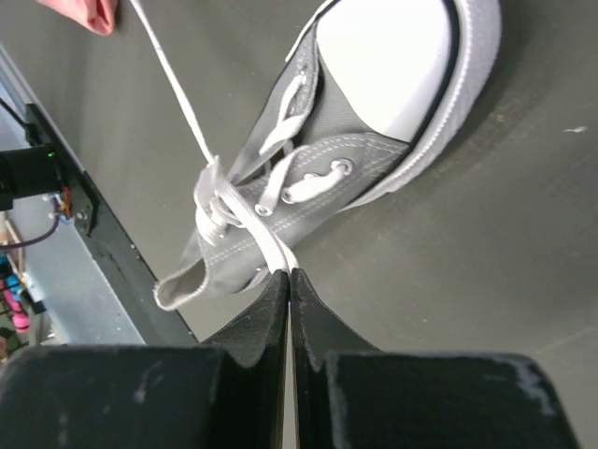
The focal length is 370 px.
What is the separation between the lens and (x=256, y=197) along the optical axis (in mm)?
188

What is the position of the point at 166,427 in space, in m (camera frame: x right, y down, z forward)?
(-0.011, 0.017, 0.030)

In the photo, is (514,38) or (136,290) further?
(136,290)

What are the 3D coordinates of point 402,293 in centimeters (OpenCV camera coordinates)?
(6.2, 3.9, 21.9)

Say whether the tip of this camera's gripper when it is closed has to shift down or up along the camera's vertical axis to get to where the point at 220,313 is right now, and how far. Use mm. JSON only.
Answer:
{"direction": "down", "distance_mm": 64}

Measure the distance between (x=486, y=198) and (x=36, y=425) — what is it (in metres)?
0.184

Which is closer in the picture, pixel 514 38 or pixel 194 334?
pixel 514 38

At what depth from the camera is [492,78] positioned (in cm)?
15.8

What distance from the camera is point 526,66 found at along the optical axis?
14.9cm

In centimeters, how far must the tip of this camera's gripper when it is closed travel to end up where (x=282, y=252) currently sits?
1.2

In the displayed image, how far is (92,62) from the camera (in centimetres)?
37.9

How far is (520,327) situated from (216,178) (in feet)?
0.557

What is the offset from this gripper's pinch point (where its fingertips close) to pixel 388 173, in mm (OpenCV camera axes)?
(45, -45, 19)

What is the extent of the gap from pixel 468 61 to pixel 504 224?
81 mm

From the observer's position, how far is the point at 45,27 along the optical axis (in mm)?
427

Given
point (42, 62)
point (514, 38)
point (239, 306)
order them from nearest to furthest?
point (514, 38)
point (239, 306)
point (42, 62)

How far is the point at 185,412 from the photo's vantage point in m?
0.031

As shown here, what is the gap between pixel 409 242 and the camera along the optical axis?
0.207 metres

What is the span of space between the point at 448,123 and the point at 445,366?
0.435 ft

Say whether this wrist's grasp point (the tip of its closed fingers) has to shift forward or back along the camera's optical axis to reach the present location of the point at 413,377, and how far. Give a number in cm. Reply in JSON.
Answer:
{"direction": "back", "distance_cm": 11.6}

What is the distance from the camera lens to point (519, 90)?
0.153 m

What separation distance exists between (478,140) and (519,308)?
84 mm

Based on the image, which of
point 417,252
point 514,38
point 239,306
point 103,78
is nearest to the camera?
point 514,38

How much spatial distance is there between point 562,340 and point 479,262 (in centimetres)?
5.0

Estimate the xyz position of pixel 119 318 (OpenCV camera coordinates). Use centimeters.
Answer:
(-26.4, 13.3, 53.4)

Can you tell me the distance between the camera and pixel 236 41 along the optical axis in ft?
0.802

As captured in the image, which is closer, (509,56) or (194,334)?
(509,56)
